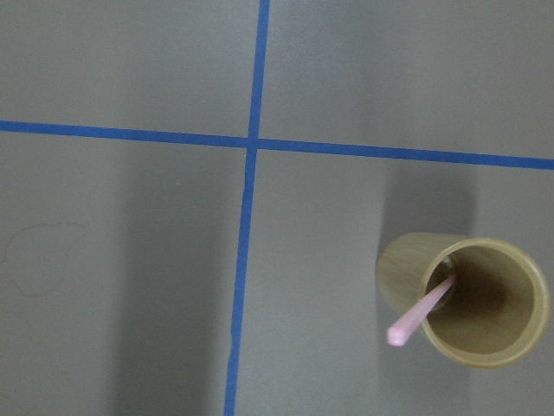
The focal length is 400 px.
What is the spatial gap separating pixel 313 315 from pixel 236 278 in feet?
0.262

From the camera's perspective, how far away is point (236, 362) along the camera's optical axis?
37.3cm

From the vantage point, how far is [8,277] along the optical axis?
377mm

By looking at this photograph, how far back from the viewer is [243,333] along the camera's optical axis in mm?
373

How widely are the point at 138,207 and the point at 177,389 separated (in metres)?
0.174

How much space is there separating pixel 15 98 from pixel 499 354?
18.00 inches

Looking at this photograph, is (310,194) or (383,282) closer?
(383,282)

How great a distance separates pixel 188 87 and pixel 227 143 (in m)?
0.065

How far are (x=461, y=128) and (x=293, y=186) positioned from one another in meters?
0.167

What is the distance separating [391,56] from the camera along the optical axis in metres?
0.380

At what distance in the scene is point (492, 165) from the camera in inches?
14.79

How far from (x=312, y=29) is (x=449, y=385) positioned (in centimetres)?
35.6

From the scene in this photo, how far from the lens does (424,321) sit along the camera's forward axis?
248mm

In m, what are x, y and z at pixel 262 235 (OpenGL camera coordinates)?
(-0.014, -0.027, -0.376)

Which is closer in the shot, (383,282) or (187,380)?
(383,282)

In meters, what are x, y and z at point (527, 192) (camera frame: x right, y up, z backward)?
(0.234, 0.013, -0.374)

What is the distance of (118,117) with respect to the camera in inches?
15.00

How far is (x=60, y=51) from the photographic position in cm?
38.3

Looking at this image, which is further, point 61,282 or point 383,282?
point 61,282

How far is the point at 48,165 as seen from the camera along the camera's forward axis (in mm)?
380

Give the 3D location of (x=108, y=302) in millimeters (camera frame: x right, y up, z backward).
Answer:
(-159, -89, -376)
